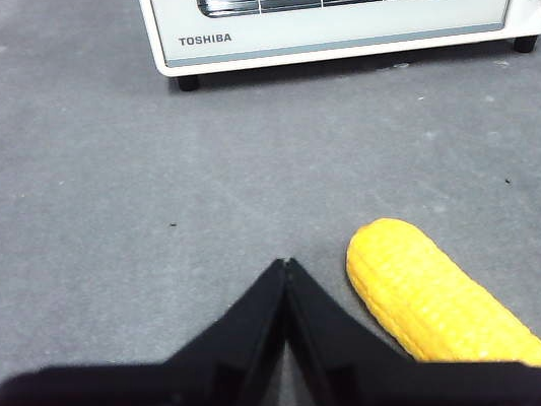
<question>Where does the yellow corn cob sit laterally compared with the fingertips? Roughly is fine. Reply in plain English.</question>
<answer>The left-right offset of the yellow corn cob with respect to the end effector is 6 centimeters to the right.</answer>
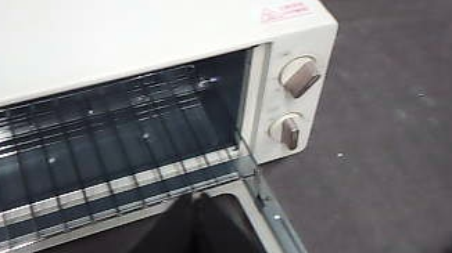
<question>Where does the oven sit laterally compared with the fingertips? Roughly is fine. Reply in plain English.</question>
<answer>The left-right offset of the oven with respect to the end effector is 8 centimeters to the left.</answer>
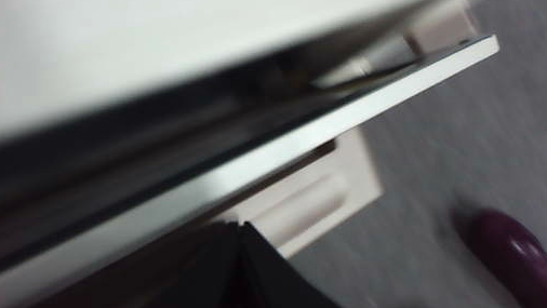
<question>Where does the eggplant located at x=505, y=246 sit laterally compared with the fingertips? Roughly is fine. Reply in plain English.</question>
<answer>The left-right offset of the eggplant with respect to the end effector is 22 centimeters to the right.</answer>
